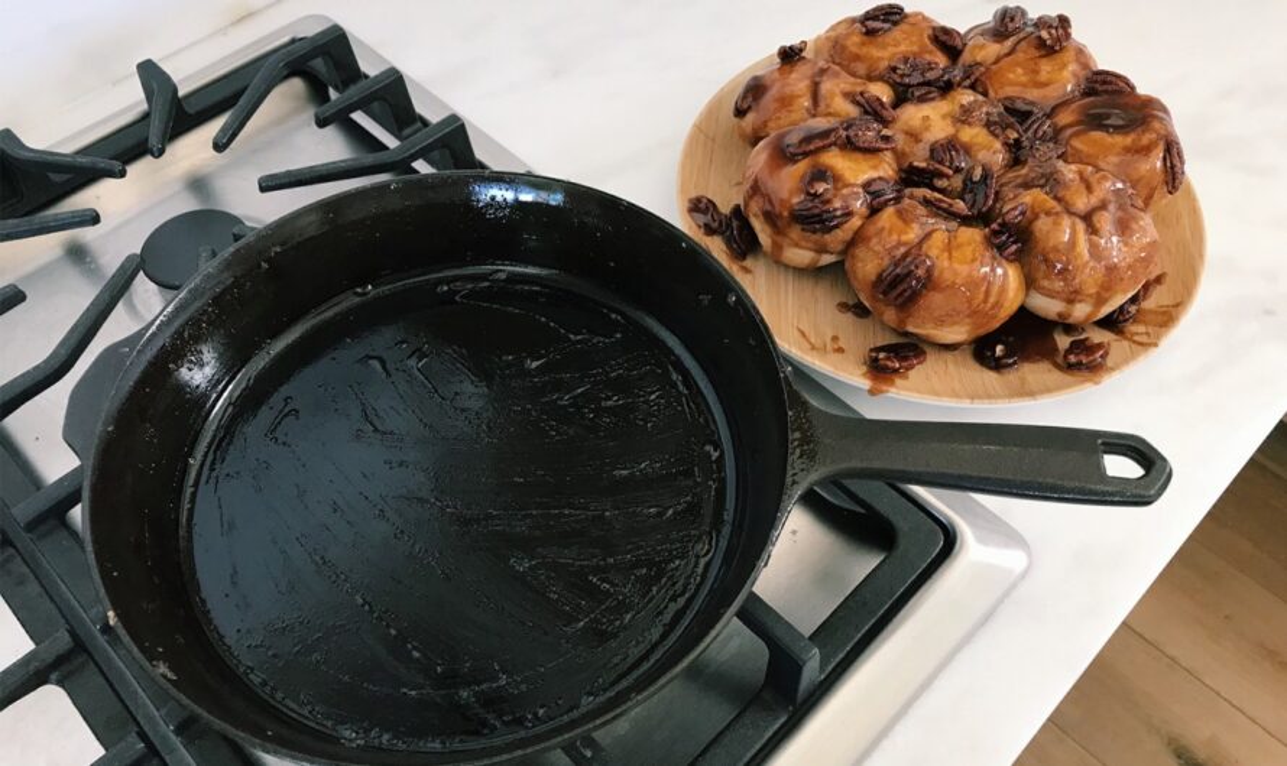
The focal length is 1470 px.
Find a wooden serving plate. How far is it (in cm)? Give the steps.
Pixel: (943, 367)
Opposite edges: (683, 224), (1156, 346)
Span in pixels = sqrt((1156 - 683)^2 + (346 - 224)^2) = 488 px
Physical span ≈ 23.6 cm
Distance from the camera = focal length * physical span / span in pixels = 1470 * 23.6 / 488 = 71.1 cm
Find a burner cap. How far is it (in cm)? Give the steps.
Pixel: (187, 244)
Opposite edges: (143, 272), (234, 216)
Span in pixels = sqrt((234 - 143)^2 + (272 - 216)^2) = 107 px
Physical span ≈ 5.2 cm
Distance from the camera = focal length * physical span / span in pixels = 1470 * 5.2 / 107 = 71.4 cm
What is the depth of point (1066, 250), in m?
0.668
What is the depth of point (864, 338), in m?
0.702
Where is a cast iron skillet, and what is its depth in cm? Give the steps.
Pixel: (475, 468)
Opposite edges: (93, 512), (1143, 442)
Span in pixels = sqrt((1143 - 93)^2 + (512 - 442)^2) = 1052 px
Physical span ≈ 44.3 cm
Distance from the camera = focal length * physical span / span in pixels = 1470 * 44.3 / 1052 = 61.9 cm
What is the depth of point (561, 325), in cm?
67.5
